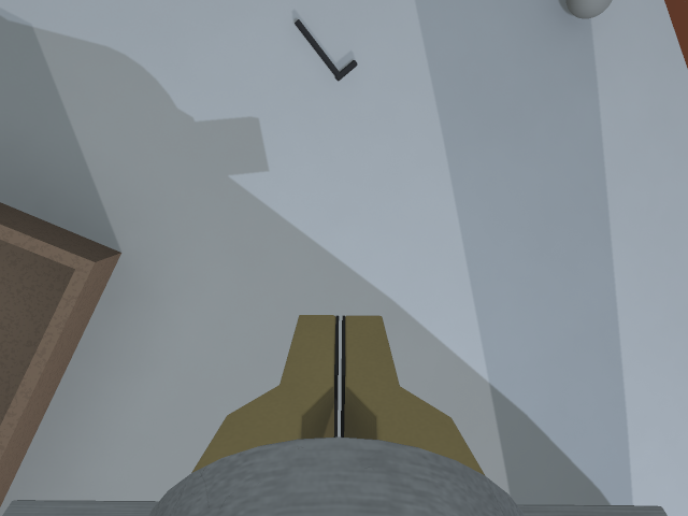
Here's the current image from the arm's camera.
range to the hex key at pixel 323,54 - 220 mm
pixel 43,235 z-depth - 167 mm
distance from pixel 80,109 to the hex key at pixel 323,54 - 109 mm
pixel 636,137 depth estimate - 272 mm
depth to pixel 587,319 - 274 mm
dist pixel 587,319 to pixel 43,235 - 273 mm
